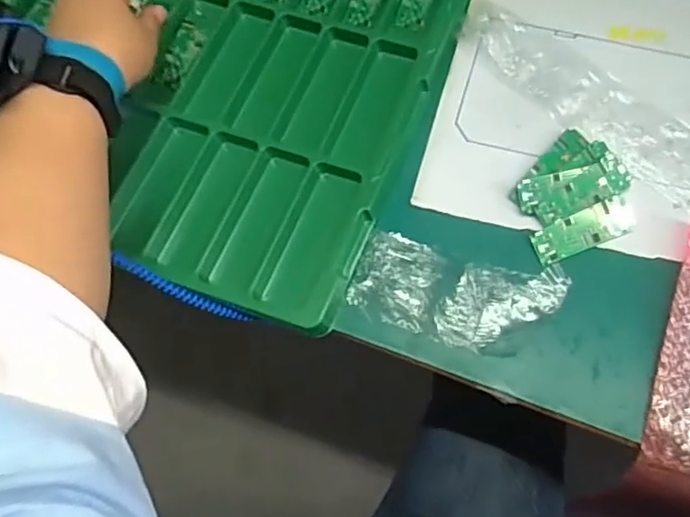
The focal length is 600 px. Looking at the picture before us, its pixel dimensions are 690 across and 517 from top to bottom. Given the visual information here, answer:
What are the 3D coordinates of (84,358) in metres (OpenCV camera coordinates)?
(-0.110, 0.043, 0.289)

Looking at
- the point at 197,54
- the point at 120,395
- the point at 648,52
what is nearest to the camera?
the point at 120,395

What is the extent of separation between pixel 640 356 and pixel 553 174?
0.143 meters

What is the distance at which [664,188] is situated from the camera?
15.97 inches

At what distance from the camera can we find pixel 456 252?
1.408ft

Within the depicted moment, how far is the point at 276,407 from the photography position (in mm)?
1002

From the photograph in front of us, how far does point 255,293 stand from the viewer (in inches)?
17.00

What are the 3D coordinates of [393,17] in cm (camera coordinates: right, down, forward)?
(4.3, -20.2, 50.0)

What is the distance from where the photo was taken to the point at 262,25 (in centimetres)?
51.4

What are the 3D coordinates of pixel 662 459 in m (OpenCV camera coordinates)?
(0.202, 0.129, 0.353)

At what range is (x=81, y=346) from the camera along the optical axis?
289mm

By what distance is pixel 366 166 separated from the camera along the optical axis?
44.2 cm

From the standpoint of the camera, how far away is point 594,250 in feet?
1.325

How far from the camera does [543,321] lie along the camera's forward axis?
0.400m

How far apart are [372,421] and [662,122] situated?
68.1 cm

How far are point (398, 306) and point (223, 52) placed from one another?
261mm

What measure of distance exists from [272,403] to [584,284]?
2.282 feet

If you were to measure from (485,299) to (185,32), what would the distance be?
333 millimetres

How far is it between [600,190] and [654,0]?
20.0 cm

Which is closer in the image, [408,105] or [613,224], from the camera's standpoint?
[613,224]

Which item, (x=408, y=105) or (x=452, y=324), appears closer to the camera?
(x=452, y=324)

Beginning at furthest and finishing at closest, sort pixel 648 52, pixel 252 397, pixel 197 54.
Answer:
pixel 252 397, pixel 197 54, pixel 648 52
